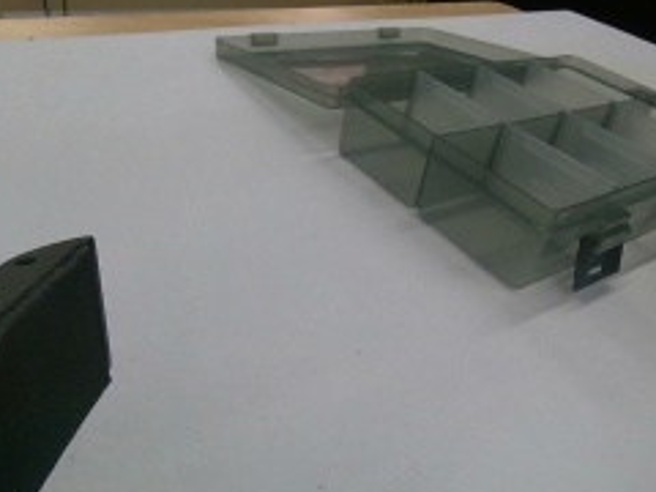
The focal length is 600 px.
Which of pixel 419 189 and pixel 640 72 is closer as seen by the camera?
pixel 419 189

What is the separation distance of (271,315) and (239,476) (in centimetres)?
6.5

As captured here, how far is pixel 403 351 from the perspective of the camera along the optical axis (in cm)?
20.8

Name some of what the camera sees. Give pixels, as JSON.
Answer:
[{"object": "clear grey compartment box", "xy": [545, 143]}]

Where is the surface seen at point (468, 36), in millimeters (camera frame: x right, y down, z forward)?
(131, -195, 552)

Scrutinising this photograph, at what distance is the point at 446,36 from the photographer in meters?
0.525

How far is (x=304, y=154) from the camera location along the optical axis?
0.313 metres

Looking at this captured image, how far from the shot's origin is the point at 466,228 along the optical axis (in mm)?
257

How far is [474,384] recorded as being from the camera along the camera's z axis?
0.201m

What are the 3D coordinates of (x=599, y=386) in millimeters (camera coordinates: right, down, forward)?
(96, 50, 210)

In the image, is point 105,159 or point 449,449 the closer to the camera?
point 449,449

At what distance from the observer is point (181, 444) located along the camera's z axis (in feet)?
0.539

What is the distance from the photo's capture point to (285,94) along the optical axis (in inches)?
14.64

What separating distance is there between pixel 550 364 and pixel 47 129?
25.2cm

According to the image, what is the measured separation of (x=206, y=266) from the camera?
0.228 metres

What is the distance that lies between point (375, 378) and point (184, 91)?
22.9cm

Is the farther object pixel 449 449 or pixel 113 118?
pixel 113 118

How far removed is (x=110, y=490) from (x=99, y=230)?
0.373 feet
